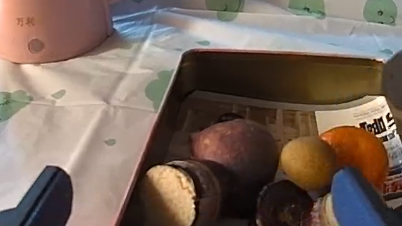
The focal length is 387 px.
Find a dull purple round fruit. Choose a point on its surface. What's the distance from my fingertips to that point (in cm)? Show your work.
Where the fingertips would meet: pixel (199, 168), depth ≈ 13.1 cm
Dull purple round fruit: pixel (236, 151), depth ≈ 18.2 cm
Ahead = object depth − fingertip depth = 18.2 − 13.1 = 5.1 cm
Right of the fingertips ≈ 1.7 cm
Down from the fingertips ≈ 0.5 cm
Straight-line distance = √(ahead² + right² + down²) = √(5.1² + 1.7² + 0.5²) = 5.4 cm
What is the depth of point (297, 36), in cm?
37.8
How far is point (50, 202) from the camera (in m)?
0.097
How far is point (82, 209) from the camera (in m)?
0.200
